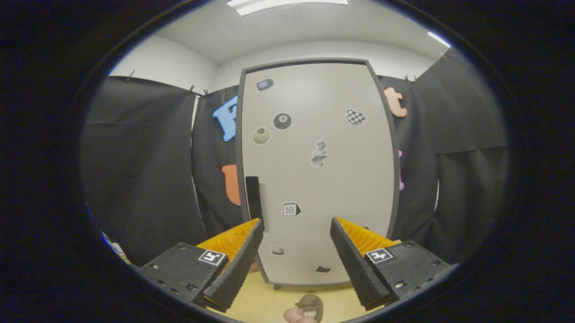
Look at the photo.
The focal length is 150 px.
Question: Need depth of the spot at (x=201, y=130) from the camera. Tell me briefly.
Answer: The spot at (x=201, y=130) sits 922 millimetres from the camera.

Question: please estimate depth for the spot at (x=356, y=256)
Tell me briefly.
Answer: The estimated depth of the spot at (x=356, y=256) from the camera is 69 millimetres.

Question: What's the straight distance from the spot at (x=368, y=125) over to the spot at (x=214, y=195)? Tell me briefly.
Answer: The Euclidean distance from the spot at (x=368, y=125) to the spot at (x=214, y=195) measures 1020 millimetres.

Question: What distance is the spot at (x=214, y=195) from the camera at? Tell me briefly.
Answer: Along the camera's viewing axis, the spot at (x=214, y=195) is 906 millimetres out.

